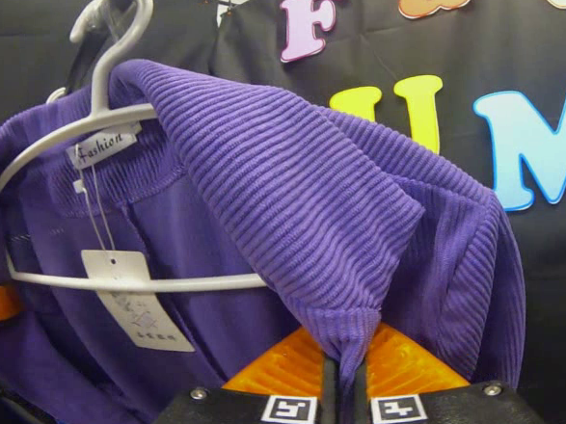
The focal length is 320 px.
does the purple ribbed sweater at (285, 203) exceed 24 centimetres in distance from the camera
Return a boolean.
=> False
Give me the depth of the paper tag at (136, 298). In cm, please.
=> About 15.4 centimetres
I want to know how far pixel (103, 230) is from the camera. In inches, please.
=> About 6.5 inches
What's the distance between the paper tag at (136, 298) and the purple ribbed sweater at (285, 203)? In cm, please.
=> About 11.9 centimetres
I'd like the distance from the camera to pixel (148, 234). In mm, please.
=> About 158 millimetres
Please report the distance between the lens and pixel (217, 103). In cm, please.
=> About 9.8 centimetres
